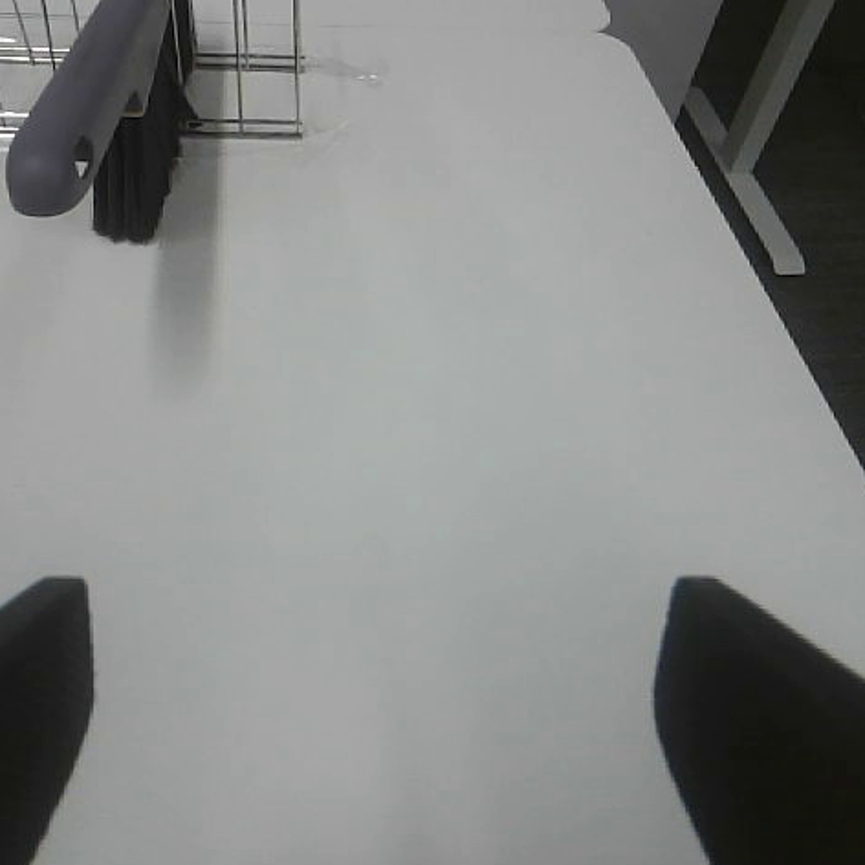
How much farther forward along the gripper's axis is the dustpan handle than the fingertips?
12.4 in.
how much left or right till im lined up with the dustpan handle
Left by 4.3 in.
